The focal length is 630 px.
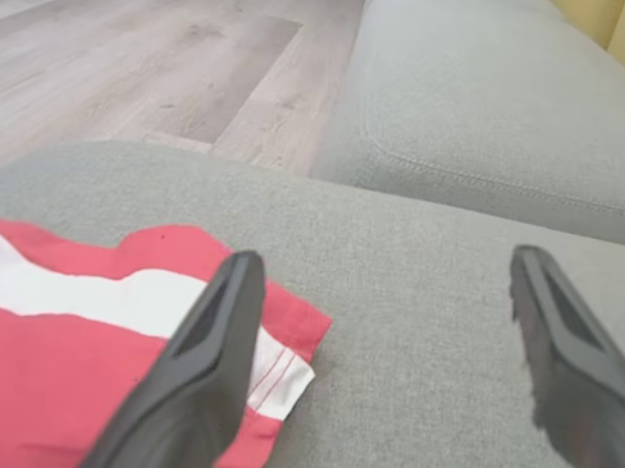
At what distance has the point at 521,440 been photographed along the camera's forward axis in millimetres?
274

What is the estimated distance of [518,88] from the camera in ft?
2.688

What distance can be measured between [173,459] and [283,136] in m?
1.421

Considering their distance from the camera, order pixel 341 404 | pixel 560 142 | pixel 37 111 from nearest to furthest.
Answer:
pixel 341 404 < pixel 560 142 < pixel 37 111

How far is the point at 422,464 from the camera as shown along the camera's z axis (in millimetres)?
258

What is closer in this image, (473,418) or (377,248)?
(473,418)

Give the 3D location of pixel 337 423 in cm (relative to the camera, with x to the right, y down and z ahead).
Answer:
(1.1, 8.1, 27.1)

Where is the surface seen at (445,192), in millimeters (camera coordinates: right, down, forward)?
(137, -43, 637)

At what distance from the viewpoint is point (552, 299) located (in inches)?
3.48

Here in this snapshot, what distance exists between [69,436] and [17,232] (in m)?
0.153

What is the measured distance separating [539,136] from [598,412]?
67.8 cm

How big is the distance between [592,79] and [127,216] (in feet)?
2.772

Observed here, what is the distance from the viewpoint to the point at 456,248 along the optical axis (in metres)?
0.419

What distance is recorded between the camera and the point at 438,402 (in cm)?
28.8

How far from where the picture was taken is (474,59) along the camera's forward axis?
92.5 centimetres

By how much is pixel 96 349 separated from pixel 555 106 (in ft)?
2.281

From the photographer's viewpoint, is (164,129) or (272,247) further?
(164,129)

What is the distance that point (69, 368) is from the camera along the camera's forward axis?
0.230 m

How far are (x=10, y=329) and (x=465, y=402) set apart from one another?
0.195 meters

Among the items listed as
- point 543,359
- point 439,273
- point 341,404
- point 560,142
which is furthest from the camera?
point 560,142

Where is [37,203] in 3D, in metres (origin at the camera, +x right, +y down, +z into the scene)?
(-0.166, -0.019, 0.401)

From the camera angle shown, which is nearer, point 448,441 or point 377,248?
point 448,441

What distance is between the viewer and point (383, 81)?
0.818 metres
